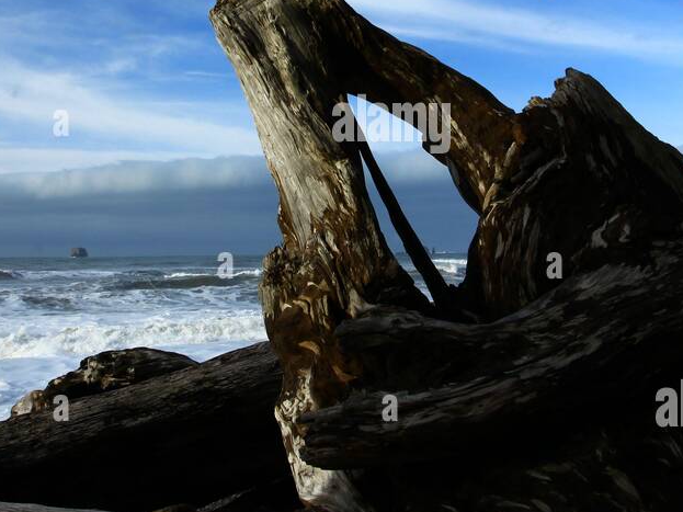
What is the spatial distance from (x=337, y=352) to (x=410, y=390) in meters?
0.35

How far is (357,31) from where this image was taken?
3.78m

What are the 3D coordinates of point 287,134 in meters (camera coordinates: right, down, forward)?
(-0.23, -0.53, 3.76)

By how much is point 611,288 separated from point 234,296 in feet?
100

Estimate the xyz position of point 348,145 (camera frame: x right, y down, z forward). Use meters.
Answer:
(0.03, -0.47, 3.66)

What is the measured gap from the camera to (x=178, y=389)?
5971 millimetres

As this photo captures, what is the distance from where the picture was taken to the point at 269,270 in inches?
144

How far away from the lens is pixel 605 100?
3361 mm

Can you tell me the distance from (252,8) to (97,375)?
12.2 feet

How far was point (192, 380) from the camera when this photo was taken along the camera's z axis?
601 centimetres

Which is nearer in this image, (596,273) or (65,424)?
(596,273)

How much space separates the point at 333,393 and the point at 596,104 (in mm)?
1497

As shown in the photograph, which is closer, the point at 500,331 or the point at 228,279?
the point at 500,331

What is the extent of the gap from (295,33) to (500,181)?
117 centimetres

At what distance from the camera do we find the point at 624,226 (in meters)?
3.14

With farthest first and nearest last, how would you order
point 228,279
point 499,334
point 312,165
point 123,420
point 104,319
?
point 228,279, point 104,319, point 123,420, point 312,165, point 499,334

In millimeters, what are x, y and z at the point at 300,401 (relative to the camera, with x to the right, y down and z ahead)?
(-153, 559, 3474)

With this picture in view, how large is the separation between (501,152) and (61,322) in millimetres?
25143

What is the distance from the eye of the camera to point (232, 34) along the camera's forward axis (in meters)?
3.96

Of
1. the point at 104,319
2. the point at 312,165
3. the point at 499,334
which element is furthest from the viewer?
the point at 104,319

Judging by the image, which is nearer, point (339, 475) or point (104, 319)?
point (339, 475)

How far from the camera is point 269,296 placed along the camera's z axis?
359cm

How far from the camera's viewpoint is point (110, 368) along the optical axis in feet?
22.0
